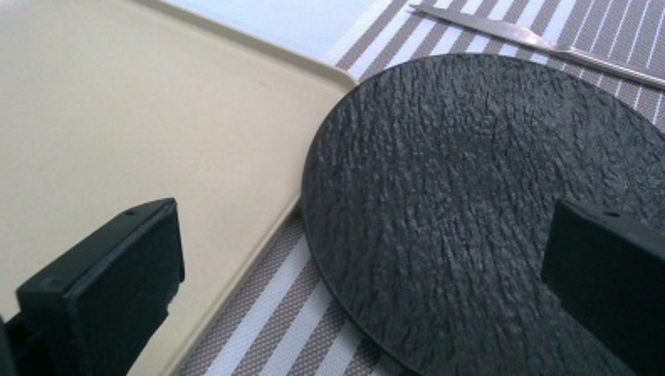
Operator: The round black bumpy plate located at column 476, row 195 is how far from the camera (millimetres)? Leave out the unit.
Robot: 209
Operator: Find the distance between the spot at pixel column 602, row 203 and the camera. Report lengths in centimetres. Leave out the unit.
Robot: 20.2
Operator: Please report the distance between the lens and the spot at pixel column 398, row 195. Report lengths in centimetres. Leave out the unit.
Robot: 20.8
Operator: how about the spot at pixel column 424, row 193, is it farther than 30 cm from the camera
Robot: no
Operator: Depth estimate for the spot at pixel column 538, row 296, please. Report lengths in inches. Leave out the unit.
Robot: 7.1
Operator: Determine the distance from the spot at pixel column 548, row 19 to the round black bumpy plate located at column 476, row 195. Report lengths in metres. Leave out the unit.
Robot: 0.192
